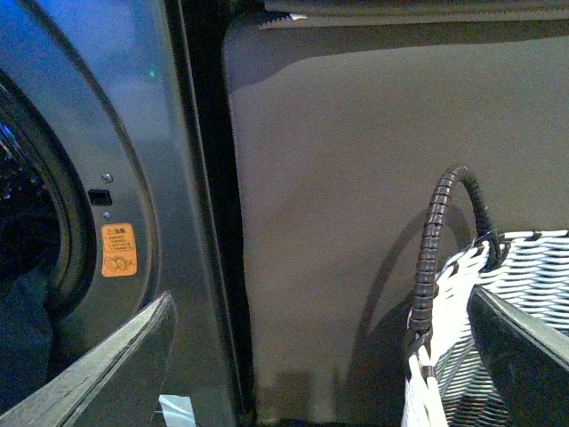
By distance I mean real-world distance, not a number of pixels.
what is distance between the point at (x=116, y=374) and the point at (x=341, y=379)
Answer in a sentence. I'd say 14.7 inches.
what is distance between the point at (x=550, y=76) and the point at (x=104, y=316)
Answer in a sentence. I'd say 17.1 inches.
what is distance between the point at (x=299, y=366) and the point at (x=495, y=366)
Answer in a sentence. I'd say 13.3 inches.
Does the point at (x=116, y=374) lie beyond 1.3 inches of the camera? Answer yes or no. Yes.
Which one is farther, camera-wise: the point at (x=30, y=302) or the point at (x=550, y=76)? Tell me briefly. The point at (x=30, y=302), by depth.
Out of the point at (x=495, y=366) and the point at (x=299, y=366), which is closer in? Tell me briefly. Looks like the point at (x=495, y=366).
At what distance from the camera does the point at (x=341, y=379) appear? Answer in a sentence. That's 15.7 inches.
